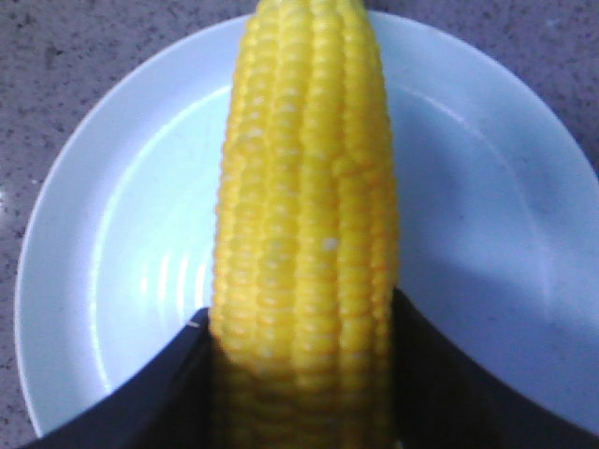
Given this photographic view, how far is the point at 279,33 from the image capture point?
0.350 ft

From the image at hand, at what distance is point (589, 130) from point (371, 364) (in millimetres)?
117

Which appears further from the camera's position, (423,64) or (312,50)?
(423,64)

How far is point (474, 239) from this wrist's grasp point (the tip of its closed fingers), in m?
0.066

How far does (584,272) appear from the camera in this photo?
0.131 meters

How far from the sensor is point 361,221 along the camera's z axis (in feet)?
0.313

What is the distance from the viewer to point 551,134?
0.132 metres

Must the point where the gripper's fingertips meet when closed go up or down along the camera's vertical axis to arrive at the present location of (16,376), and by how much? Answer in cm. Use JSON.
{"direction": "down", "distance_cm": 2.9}

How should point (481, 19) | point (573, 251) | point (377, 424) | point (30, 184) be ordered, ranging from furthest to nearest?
point (30, 184)
point (481, 19)
point (573, 251)
point (377, 424)

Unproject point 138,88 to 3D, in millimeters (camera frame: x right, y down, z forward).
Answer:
(-54, -42, 157)

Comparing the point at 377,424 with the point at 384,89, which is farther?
the point at 384,89

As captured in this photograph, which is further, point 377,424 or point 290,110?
point 290,110

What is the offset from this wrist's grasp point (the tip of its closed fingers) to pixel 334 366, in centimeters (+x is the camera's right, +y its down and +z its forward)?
(0.4, -0.3, -3.0)

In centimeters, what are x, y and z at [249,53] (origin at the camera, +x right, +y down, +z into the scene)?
(-1.1, -3.8, 11.0)

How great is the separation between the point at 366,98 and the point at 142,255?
0.104 meters

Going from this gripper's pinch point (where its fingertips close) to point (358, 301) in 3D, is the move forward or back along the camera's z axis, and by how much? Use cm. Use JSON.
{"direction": "back", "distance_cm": 2.5}

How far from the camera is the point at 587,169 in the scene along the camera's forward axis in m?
0.128

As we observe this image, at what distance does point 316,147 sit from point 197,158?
3.19 inches

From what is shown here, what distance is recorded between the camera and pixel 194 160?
0.167 metres

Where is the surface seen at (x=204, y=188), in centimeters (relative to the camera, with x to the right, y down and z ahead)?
(-3.3, -0.9, 16.6)

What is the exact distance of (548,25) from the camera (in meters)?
0.155

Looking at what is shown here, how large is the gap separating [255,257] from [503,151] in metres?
0.092

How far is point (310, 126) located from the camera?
98mm

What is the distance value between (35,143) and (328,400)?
0.158m

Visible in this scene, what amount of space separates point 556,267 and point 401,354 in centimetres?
6.7

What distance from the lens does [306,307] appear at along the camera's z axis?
8.8 centimetres

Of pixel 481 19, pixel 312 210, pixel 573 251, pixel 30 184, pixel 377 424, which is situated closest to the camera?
pixel 377 424
